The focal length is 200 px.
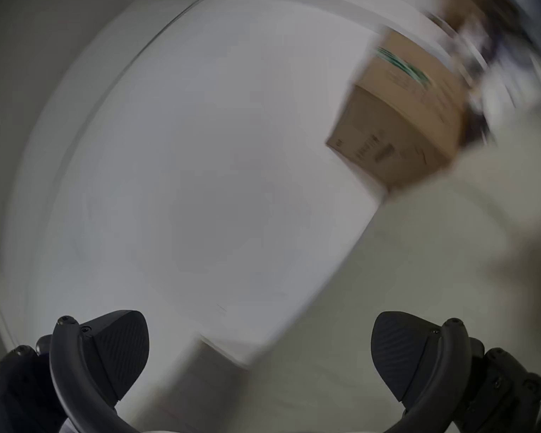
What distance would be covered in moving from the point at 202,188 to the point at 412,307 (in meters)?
1.216

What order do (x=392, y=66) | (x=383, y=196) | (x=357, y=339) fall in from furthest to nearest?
(x=383, y=196) → (x=392, y=66) → (x=357, y=339)

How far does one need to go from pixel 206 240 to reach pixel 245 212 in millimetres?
305

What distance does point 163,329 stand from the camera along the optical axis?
1174 millimetres

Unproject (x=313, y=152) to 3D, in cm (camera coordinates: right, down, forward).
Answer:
(27.1, -39.6, 119.1)

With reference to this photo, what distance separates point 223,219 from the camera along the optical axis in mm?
1200

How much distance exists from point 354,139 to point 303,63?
2.718 feet

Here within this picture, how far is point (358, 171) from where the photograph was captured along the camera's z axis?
1.173 m

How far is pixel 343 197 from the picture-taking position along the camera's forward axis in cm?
117.1

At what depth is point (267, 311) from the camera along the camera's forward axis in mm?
1163

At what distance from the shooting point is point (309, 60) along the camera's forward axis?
3.969ft

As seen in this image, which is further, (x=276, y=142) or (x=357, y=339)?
(x=276, y=142)

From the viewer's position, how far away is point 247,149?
1211 mm

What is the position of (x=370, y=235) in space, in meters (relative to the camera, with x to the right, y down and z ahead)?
(0.540, 0.099, 0.992)

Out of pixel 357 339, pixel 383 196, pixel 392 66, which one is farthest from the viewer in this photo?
pixel 383 196

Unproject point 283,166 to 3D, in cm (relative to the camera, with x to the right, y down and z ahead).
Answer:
(8.0, -30.2, 119.6)

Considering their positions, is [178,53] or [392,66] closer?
[392,66]

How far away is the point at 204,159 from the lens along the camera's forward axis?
1.223 meters

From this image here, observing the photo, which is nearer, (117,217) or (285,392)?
(285,392)

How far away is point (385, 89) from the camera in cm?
57.1

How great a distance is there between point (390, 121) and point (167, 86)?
1610mm

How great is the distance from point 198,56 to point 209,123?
0.735m

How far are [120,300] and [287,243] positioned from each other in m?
1.373
